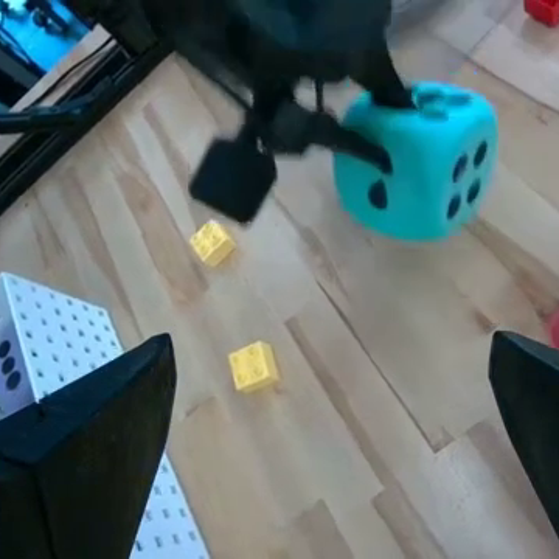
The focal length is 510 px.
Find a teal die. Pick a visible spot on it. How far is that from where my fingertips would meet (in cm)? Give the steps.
Where the fingertips would meet: pixel (346, 363), depth ≈ 10.9 cm
Teal die: pixel (415, 202), depth ≈ 30.3 cm
Ahead = object depth − fingertip depth = 30.3 − 10.9 = 19.4 cm
Right of the fingertips ≈ 6.1 cm
Down from the fingertips ≈ -6.3 cm
Total distance = √(ahead² + right² + down²) = √(19.4² + 6.1² + (-6.3)²) = 21.3 cm
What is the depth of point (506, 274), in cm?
36.5
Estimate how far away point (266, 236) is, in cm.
47.5
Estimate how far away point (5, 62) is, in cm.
149.9
